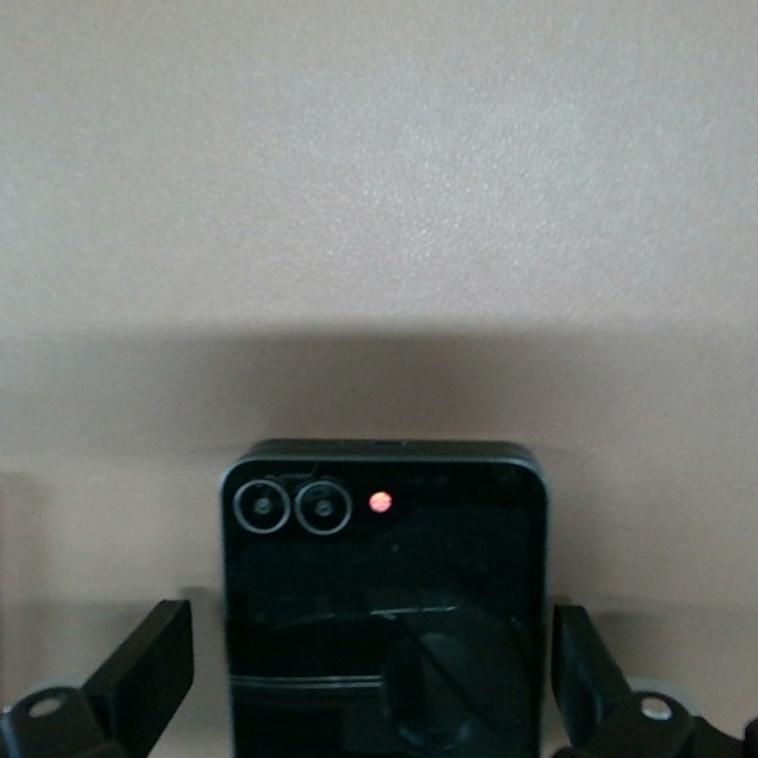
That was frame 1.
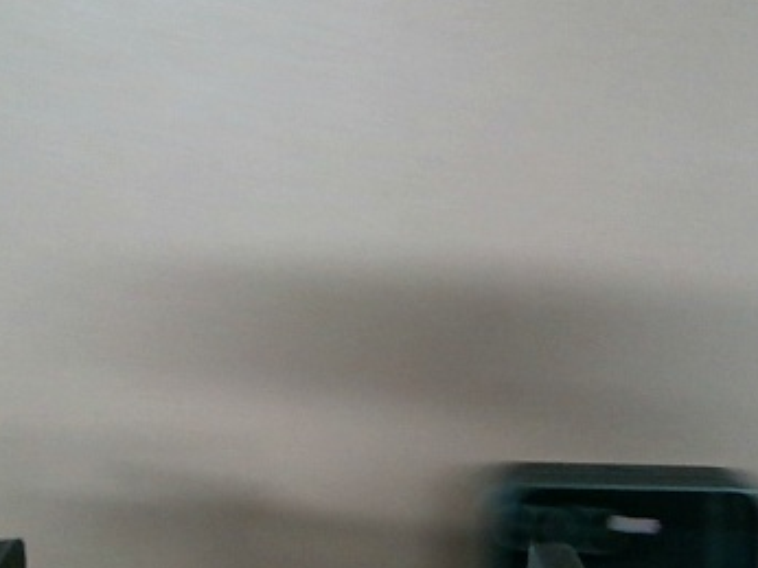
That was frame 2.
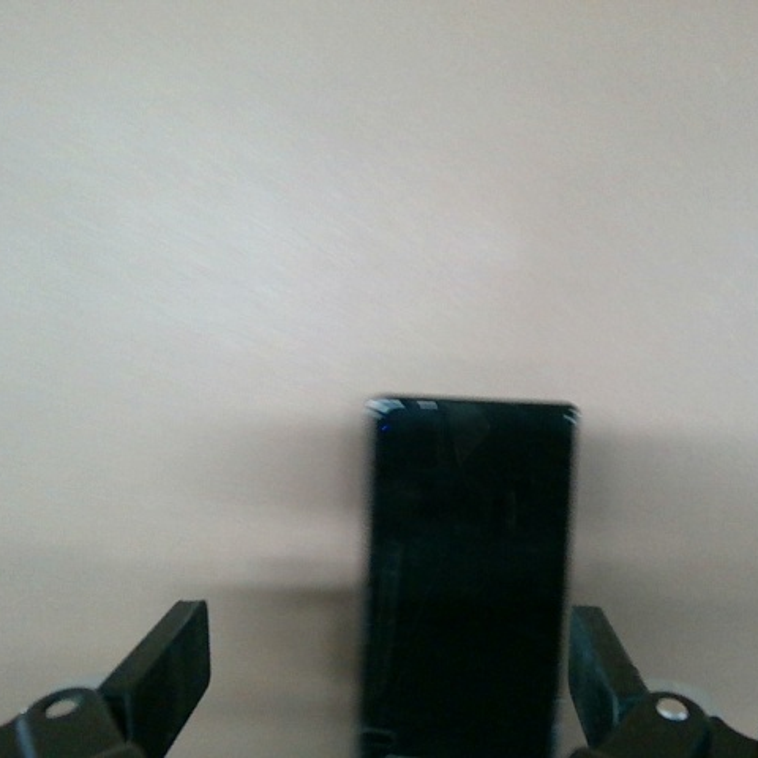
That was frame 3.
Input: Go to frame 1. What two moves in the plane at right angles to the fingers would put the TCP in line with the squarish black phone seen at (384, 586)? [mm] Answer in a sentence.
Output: I'd say 4 mm right and 21 mm up.
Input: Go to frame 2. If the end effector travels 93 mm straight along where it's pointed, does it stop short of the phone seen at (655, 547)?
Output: no
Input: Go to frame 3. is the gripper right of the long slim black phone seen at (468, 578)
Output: no
